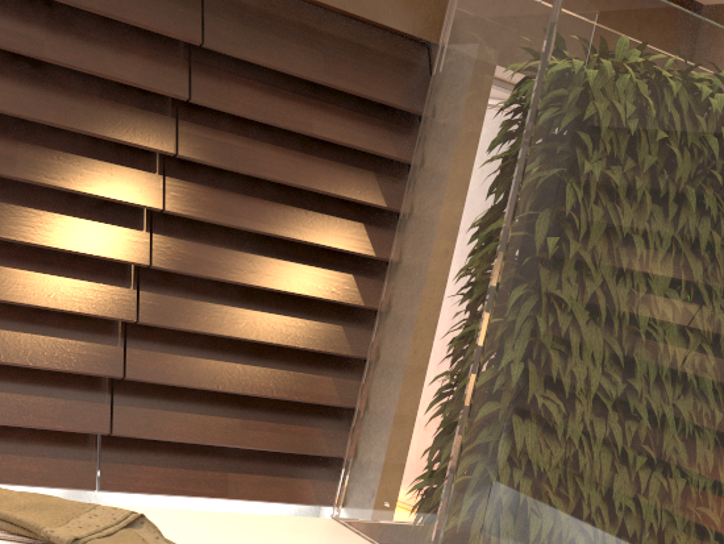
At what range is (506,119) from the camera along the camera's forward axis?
7.33 ft

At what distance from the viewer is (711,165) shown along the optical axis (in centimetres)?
246

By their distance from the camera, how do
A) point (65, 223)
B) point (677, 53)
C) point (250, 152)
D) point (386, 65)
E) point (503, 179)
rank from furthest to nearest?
point (386, 65) > point (250, 152) > point (65, 223) > point (677, 53) > point (503, 179)

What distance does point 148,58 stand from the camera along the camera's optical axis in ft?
12.7

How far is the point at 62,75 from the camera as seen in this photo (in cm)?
377

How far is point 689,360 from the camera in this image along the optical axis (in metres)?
2.50

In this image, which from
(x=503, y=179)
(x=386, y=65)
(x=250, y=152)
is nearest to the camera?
(x=503, y=179)

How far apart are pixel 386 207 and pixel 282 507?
1.22 metres

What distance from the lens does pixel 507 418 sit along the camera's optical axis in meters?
2.25

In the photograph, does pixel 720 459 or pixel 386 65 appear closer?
pixel 720 459

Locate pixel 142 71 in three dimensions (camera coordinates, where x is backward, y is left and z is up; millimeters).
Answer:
(-3835, 714, 654)

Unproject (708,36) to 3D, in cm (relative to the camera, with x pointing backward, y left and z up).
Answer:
(-240, -73, 50)

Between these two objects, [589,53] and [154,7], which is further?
[154,7]

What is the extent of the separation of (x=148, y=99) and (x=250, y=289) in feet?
2.54

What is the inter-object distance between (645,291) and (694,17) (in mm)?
579

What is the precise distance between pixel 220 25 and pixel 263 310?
101cm

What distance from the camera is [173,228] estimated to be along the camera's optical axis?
4024 mm

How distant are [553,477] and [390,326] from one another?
1.48 feet

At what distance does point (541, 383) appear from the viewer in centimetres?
229

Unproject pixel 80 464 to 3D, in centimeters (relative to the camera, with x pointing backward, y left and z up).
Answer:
(-394, 92, -63)

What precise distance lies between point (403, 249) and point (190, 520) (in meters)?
0.69

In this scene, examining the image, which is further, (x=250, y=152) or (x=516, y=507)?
(x=250, y=152)

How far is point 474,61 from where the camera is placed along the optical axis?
92.6 inches
